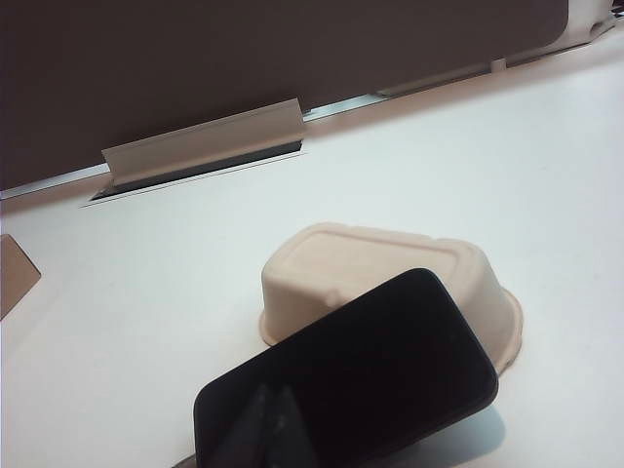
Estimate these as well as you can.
- true distance the point at x=179, y=261 to the point at x=512, y=116: 436 mm
- farther from lens, the point at x=302, y=175 or the point at x=46, y=228: the point at x=46, y=228
- the point at x=179, y=261 z distance from camera: 481 mm
- the point at x=58, y=229 distance from viewpoint: 675 mm
- the point at x=511, y=174 observed depth: 439 mm
- the point at x=512, y=116 depth value: 555 mm
- the point at x=58, y=229 / the point at x=511, y=174 distance: 632 mm
- the point at x=523, y=47 z-depth: 693 mm
